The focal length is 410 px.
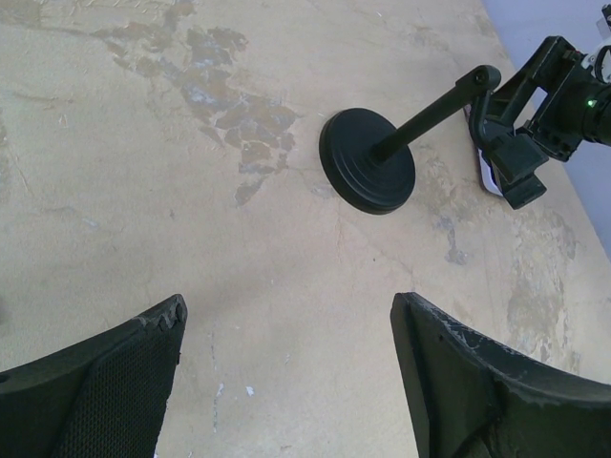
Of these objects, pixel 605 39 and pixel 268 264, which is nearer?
pixel 268 264

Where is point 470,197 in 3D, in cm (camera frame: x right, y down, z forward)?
(20.0, -3.8, 49.2)

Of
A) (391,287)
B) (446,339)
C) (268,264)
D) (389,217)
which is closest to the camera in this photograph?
(446,339)

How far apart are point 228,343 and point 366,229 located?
170mm

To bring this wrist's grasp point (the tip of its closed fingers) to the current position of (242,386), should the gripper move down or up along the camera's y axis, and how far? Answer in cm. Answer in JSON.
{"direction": "down", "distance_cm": 8.4}

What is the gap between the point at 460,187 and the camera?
48.9 cm

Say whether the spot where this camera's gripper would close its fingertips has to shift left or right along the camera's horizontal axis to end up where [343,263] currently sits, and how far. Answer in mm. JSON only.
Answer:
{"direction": "right", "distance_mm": 37}

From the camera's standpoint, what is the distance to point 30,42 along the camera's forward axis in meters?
0.287

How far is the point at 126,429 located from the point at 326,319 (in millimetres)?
243

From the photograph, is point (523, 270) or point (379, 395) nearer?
point (379, 395)

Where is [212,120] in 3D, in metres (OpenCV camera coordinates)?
(-0.077, -0.089, 0.342)

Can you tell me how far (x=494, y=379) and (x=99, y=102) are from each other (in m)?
0.312

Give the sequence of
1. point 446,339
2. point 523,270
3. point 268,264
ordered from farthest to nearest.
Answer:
point 523,270 > point 268,264 > point 446,339

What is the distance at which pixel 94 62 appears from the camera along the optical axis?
1.005 feet

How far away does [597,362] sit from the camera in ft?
1.722

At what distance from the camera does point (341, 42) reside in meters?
0.460

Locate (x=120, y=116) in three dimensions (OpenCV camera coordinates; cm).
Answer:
(-13.5, -8.2, 30.3)

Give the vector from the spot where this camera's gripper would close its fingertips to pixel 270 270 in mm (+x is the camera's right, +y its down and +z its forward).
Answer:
(-24, 6, 177)

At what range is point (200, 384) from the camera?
0.273 m

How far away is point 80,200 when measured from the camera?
27.1 centimetres

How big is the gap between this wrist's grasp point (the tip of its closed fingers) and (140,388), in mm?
58

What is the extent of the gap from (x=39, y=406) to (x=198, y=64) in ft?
1.087

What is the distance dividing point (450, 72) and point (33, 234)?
525 millimetres

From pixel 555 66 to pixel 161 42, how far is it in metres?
0.364

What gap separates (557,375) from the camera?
0.077 metres

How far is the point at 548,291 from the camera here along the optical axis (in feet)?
1.698

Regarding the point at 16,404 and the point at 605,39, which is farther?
the point at 605,39
